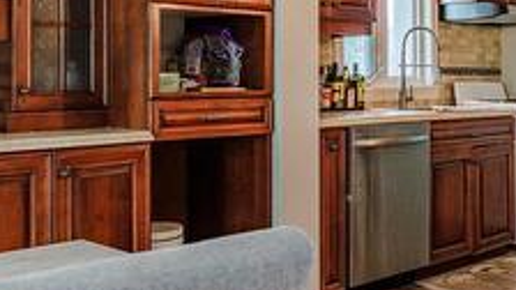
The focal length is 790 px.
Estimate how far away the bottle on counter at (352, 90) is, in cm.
448.4
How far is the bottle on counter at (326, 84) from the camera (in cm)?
435.2
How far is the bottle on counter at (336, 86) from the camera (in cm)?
440.2
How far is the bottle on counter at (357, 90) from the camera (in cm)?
454.3
